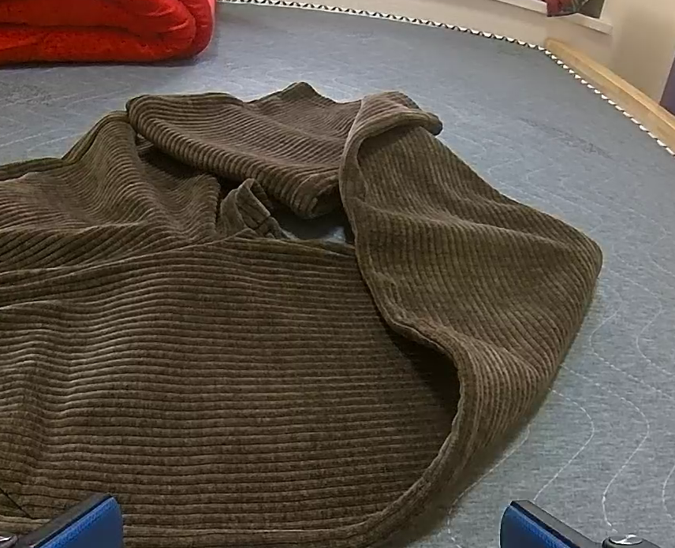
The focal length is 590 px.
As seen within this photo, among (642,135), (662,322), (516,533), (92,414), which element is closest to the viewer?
(516,533)

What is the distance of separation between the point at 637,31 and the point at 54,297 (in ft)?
5.950

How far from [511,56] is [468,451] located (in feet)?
3.920

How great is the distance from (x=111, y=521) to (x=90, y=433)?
159 mm

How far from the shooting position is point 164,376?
293 mm

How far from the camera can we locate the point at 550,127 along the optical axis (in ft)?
2.766

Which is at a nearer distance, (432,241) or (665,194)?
(432,241)

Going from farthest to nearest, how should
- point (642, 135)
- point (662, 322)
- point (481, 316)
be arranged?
point (642, 135)
point (662, 322)
point (481, 316)

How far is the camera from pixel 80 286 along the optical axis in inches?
13.33

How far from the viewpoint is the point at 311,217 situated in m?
0.452

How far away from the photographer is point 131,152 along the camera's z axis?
0.482 m

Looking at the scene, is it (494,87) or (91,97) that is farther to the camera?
(494,87)

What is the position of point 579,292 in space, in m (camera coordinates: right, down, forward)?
(0.181, 0.010, 0.416)

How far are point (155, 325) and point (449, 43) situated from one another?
1.114m

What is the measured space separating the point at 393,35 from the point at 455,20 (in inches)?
15.49

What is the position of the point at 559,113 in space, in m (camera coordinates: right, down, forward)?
(0.374, -0.281, 0.927)

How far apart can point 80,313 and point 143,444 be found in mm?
105

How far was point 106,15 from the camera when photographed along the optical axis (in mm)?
773

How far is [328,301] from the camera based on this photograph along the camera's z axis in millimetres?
362

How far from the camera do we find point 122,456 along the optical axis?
0.821ft

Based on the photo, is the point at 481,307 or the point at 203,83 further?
the point at 203,83

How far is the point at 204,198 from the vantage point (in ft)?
1.455

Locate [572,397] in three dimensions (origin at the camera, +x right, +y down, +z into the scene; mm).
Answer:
(157, 78, 364)
